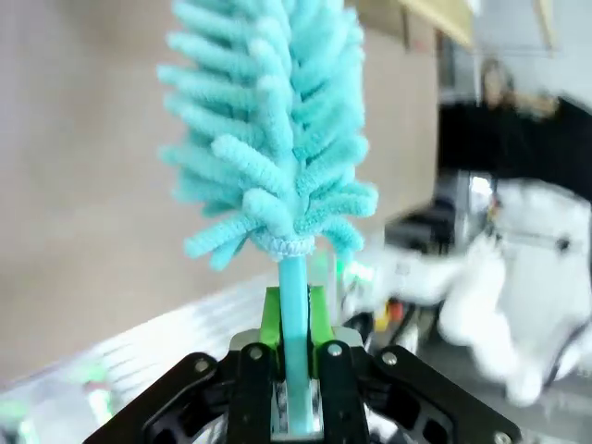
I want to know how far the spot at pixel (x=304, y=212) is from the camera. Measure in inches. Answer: 4.1
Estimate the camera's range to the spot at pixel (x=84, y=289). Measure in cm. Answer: 30.4
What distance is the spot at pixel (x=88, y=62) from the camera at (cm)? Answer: 24.9
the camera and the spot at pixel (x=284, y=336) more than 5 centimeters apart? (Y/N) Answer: Y
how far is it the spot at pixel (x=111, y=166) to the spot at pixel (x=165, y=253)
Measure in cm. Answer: 12.0
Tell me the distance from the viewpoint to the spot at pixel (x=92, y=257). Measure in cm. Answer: 30.7
